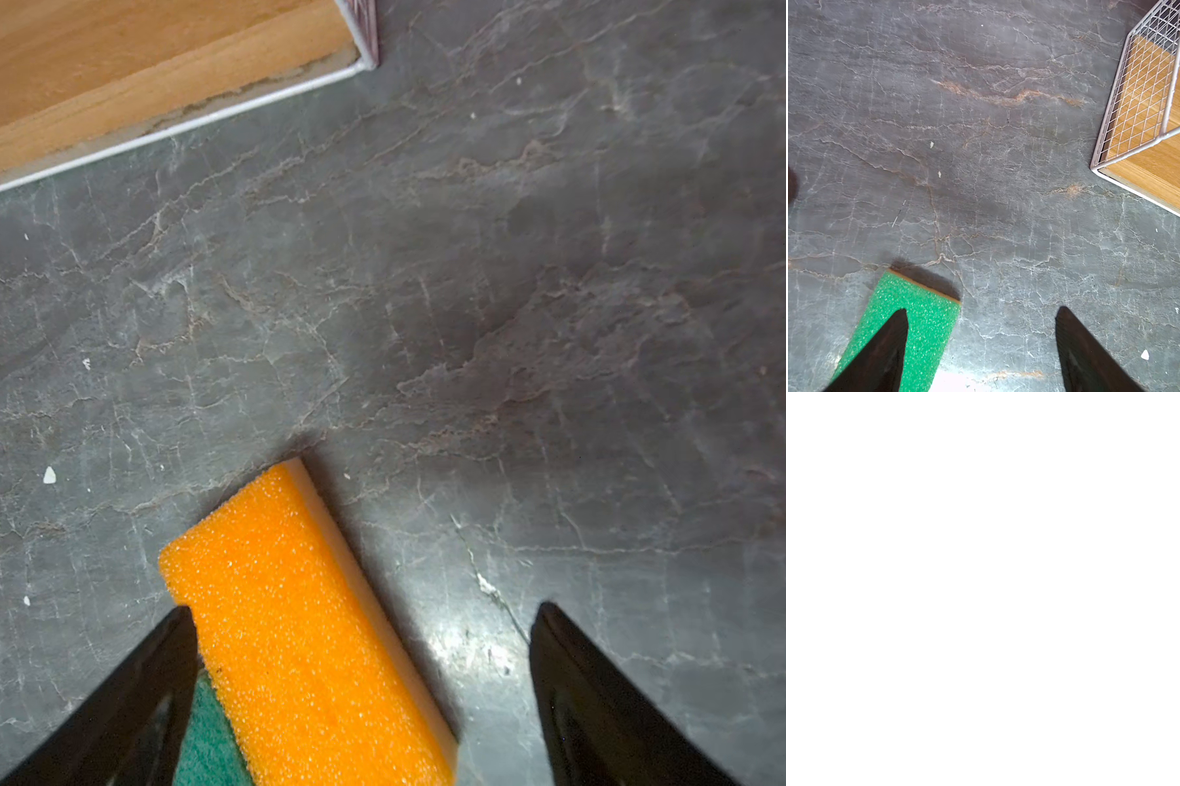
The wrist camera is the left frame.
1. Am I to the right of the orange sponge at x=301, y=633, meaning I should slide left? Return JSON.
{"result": true}
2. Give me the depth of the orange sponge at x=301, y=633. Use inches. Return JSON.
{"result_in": 6.2}
